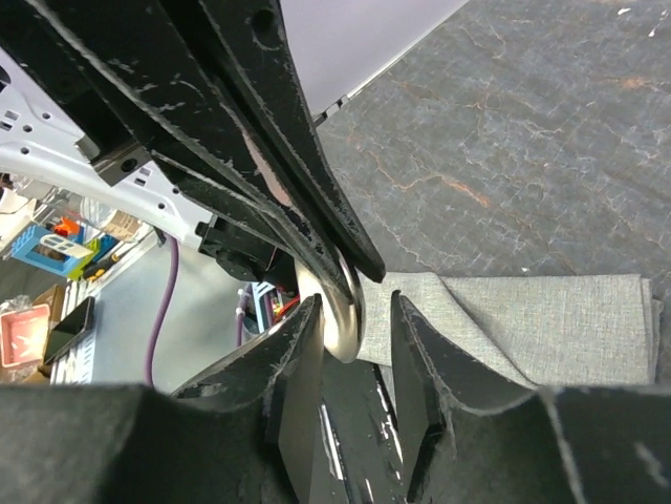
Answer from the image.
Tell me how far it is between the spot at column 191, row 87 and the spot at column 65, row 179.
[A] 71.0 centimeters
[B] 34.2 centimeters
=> [B] 34.2 centimeters
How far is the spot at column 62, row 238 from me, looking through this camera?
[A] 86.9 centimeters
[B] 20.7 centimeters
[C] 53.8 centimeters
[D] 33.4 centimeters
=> [A] 86.9 centimeters
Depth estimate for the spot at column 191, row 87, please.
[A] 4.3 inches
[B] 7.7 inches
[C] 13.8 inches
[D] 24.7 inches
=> [A] 4.3 inches
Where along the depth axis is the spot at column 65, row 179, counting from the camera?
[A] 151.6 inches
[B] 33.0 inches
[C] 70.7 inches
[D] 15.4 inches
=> [D] 15.4 inches
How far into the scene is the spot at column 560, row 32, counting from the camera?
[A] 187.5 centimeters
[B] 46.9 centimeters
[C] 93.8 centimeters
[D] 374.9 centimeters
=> [B] 46.9 centimeters
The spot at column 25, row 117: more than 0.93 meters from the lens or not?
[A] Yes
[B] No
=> [B] No
